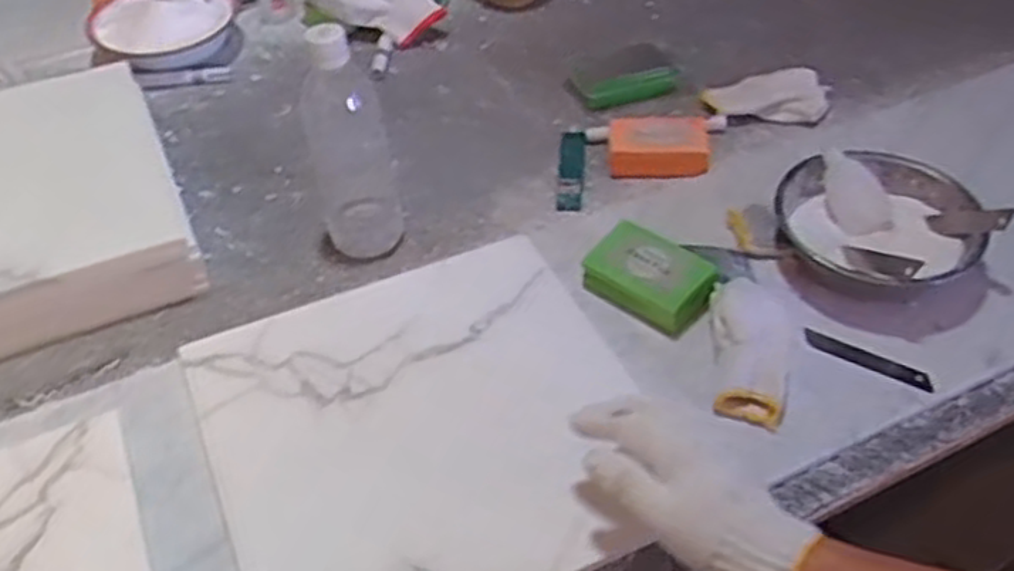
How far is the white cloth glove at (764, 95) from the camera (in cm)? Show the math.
Opposite edges: (699, 95), (827, 95)
Real size ≈ 13.2 cm
Size in the image = 827 - 699 = 128 px
Focal length ≈ 930 px
Depth = focal length · real size / size in the image = 930 · 13.2 / 128 = 95.9 cm
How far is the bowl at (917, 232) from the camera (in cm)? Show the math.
Opposite edges: (773, 204), (1013, 218)
Real size ≈ 20.4 cm
Size in the image = √((1013 - 773)² + (218 - 204)²) = 240 px
Depth = focal length · real size / size in the image = 930 · 20.4 / 240 = 79.0 cm
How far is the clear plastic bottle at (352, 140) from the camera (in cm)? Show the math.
Opposite edges: (322, 23), (371, 260)
Real size ≈ 20.2 cm
Size in the image = √((371 - 322)² + (260 - 23)²) = 242 px
Depth = focal length · real size / size in the image = 930 · 20.2 / 242 = 77.6 cm
